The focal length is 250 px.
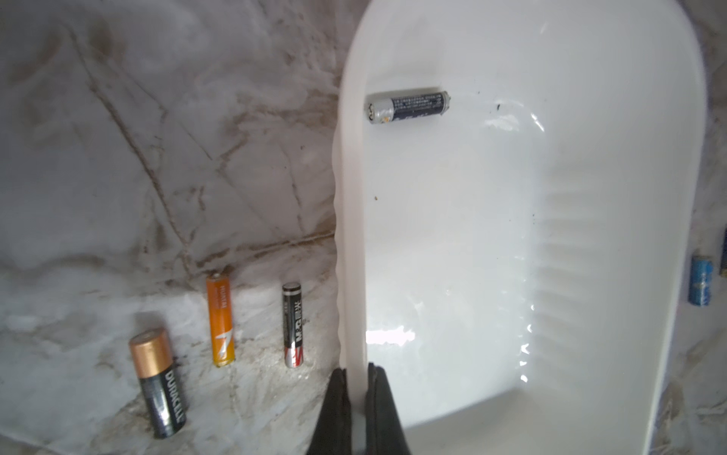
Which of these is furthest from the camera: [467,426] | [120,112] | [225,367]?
[467,426]

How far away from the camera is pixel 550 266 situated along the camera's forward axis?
0.164 meters

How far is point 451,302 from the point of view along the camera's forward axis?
0.160 metres

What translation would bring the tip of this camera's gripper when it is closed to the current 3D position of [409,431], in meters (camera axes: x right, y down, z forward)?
(0.033, 0.069, 0.073)

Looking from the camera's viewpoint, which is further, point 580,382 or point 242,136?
point 580,382

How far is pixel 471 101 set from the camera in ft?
0.444

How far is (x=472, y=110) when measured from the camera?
0.137 meters

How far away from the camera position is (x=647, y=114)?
0.389 feet

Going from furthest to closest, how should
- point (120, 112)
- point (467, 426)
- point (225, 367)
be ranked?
point (467, 426), point (225, 367), point (120, 112)

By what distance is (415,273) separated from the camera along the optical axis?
150mm

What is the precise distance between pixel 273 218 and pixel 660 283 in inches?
7.69

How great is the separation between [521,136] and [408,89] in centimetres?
7.5

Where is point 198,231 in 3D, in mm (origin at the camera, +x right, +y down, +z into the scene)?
(-79, -3, 125)

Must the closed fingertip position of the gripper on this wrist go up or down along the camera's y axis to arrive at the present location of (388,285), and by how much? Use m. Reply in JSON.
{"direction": "up", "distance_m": 0.025}

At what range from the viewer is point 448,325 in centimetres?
16.2

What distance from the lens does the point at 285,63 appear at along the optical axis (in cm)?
12.5

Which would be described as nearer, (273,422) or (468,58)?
(468,58)

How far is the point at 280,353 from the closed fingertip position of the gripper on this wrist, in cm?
6.7

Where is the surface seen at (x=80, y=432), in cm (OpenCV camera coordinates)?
(-13.6, 8.8, 12.4)

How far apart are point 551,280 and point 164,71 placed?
9.30 inches

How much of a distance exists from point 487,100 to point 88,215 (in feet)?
0.652

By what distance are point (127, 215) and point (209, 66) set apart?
7.4 centimetres

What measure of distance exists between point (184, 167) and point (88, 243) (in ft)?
0.169

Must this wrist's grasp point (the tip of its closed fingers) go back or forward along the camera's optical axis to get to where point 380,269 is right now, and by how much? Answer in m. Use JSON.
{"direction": "forward", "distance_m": 0.049}

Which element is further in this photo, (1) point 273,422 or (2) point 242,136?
(1) point 273,422

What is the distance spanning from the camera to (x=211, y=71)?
117 millimetres

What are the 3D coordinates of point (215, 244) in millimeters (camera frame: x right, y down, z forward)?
(-72, 3, 128)
